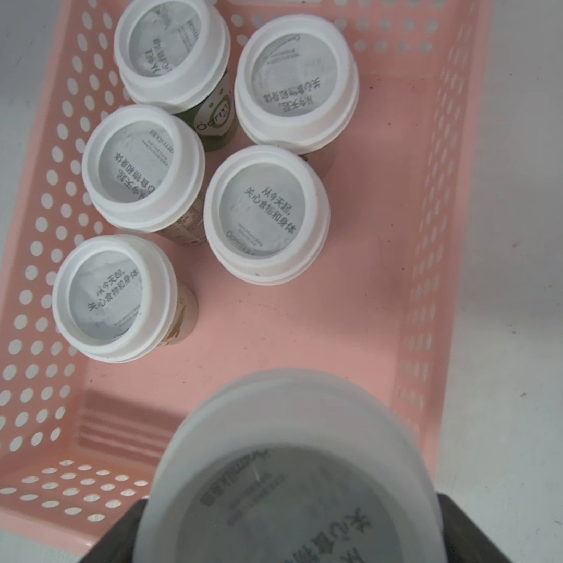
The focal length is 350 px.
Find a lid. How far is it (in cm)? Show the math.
Pixel: (265, 202)
Endpoints: (204, 206), (328, 225)
Span in pixels = √((328 − 204)² + (225 − 206)²) = 125 px
Physical span ≈ 7.0 cm
Distance from the camera = focal length × physical span / span in pixels = 350 × 7.0 / 125 = 19.6 cm
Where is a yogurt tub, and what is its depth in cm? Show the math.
Pixel: (123, 304)
Endpoints: (95, 236), (143, 355)
Span in pixels = √((143 − 95)² + (355 − 236)²) = 128 px
Physical span ≈ 7.1 cm
Distance from the camera = focal length × physical span / span in pixels = 350 × 7.1 / 128 = 19.4 cm
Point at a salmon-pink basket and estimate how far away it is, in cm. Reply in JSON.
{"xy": [74, 421], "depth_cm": 27.2}
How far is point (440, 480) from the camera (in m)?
0.238
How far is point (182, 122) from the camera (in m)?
0.225
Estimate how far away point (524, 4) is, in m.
0.267
